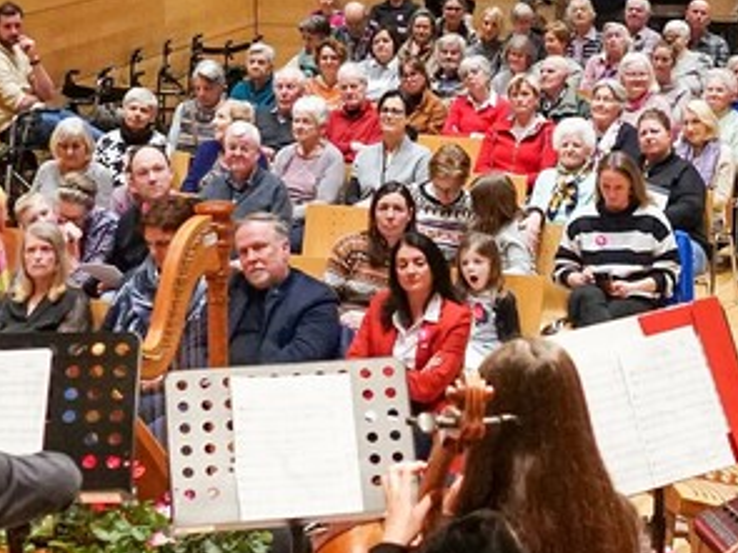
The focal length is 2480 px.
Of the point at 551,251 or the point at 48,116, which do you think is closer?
the point at 551,251

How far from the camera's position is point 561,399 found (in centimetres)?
337

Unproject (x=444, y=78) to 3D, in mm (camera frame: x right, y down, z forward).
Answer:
(418, -1092, 13771)

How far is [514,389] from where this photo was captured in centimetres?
336

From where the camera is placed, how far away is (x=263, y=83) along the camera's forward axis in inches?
507

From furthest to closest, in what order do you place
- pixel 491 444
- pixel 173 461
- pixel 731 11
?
1. pixel 731 11
2. pixel 173 461
3. pixel 491 444

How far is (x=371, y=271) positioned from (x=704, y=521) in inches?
129

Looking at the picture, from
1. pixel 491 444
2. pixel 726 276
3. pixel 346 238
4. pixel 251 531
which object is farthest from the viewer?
pixel 726 276

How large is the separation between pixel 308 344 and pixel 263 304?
0.20 m

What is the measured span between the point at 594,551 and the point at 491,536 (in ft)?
0.50

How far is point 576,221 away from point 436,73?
17.6 ft

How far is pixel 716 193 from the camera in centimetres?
1081

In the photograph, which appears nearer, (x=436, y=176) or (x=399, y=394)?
(x=399, y=394)

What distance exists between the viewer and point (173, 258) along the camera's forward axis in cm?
760

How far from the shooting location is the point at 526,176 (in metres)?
10.9

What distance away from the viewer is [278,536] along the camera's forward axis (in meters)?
6.26

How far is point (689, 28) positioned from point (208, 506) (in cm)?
991

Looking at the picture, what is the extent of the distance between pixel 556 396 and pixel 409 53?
1012 cm

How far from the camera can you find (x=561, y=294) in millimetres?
9243

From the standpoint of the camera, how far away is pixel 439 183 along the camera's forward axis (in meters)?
9.47

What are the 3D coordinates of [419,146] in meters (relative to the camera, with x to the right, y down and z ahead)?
(0.22, -0.56, 10.74)

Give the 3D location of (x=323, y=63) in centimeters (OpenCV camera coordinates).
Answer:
(-23, -111, 1306)

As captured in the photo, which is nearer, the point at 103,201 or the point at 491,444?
the point at 491,444
